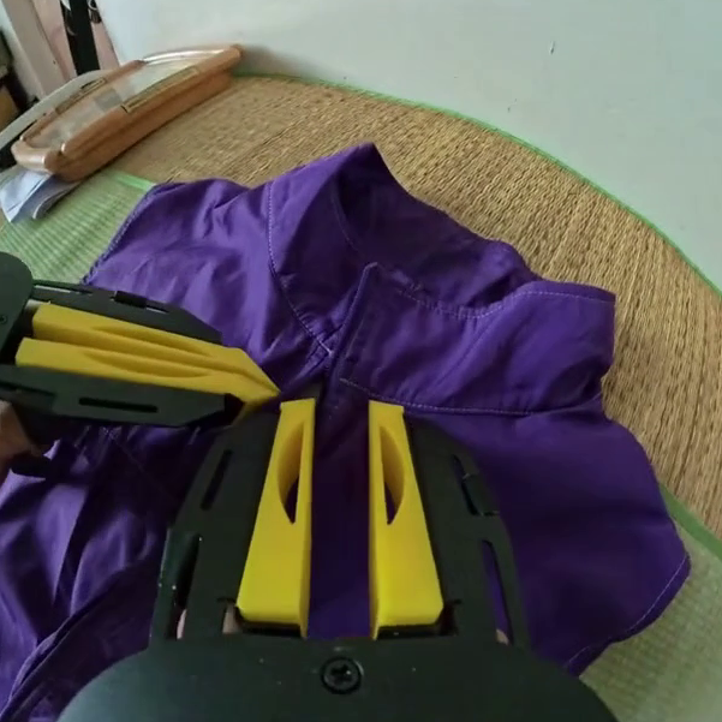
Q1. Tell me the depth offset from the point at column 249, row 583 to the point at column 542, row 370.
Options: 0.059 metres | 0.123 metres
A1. 0.123 metres

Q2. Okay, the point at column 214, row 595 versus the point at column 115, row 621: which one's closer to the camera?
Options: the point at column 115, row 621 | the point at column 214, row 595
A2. the point at column 214, row 595

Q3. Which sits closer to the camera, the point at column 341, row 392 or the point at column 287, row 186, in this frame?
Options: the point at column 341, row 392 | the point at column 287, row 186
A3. the point at column 341, row 392

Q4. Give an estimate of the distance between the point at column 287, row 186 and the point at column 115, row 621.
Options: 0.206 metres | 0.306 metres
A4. 0.306 metres

